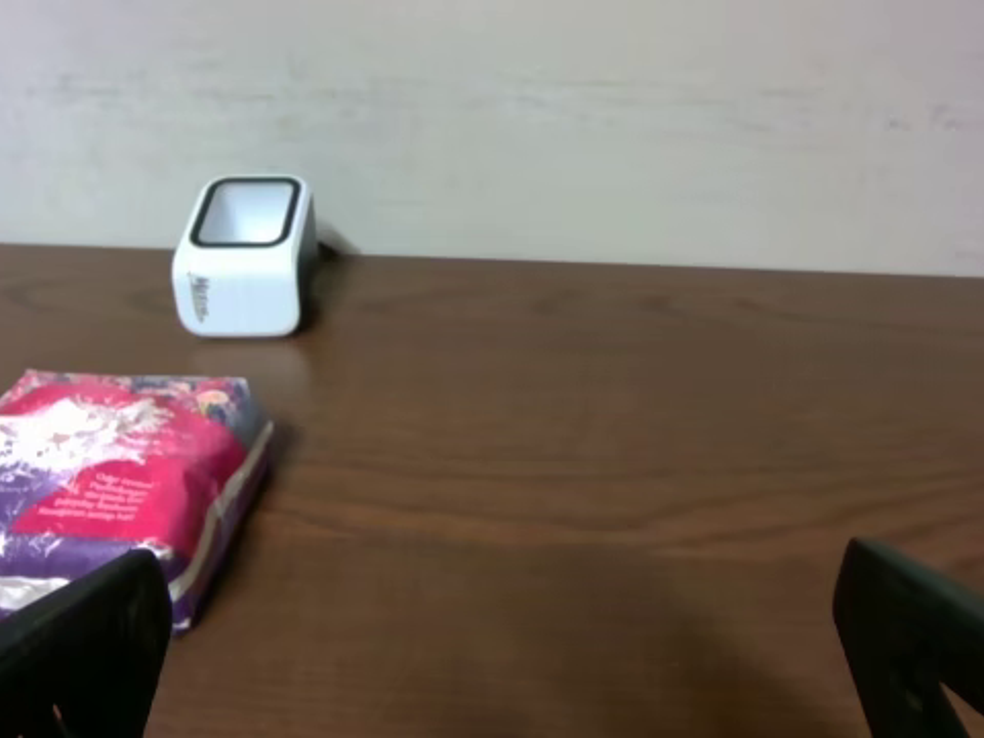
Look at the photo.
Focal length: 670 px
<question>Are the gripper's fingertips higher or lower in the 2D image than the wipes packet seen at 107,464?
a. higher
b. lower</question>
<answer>b.</answer>
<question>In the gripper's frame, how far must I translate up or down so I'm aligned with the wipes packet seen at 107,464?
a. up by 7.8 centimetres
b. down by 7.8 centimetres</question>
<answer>b.</answer>
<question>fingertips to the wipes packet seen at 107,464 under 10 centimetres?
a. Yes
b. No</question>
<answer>b.</answer>
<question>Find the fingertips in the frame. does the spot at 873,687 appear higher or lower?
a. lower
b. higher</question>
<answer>a.</answer>
